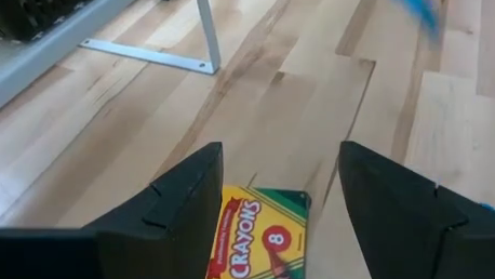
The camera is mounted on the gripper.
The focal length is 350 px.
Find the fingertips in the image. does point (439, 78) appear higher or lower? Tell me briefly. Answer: In the image, point (439, 78) appears higher than the fingertips.
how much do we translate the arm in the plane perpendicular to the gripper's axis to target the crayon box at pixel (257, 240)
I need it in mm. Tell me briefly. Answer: 7 millimeters to the left and 107 millimeters down.
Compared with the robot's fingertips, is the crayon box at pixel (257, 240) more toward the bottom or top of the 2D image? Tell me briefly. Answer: The crayon box at pixel (257, 240) is nearer the bottom of the 2D image than the robot's fingertips.
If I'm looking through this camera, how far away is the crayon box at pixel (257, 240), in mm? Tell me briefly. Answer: 220 millimeters, roughly.
